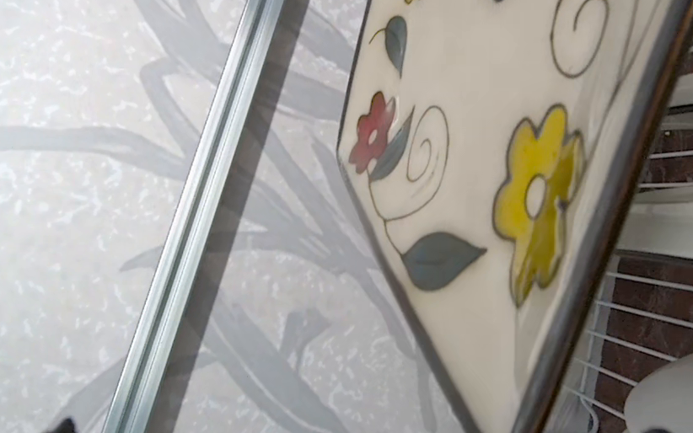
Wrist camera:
1. What's the range from the camera to point (323, 429)?
0.519 m.
2. camera to point (541, 325) distance pls
0.140 m.
3. Determine whether point (645, 114) is positioned farther from the camera than point (626, 411). True or false?
False.
4. distance from camera to point (120, 173)?
0.472 m.
5. Out of point (411, 312) and point (271, 237), which is closer in?
Point (411, 312).
6. what's the real distance point (271, 237) to point (411, 312)
0.315 m.
7. What distance is there between point (120, 173) and point (645, 114)?
0.435 m.
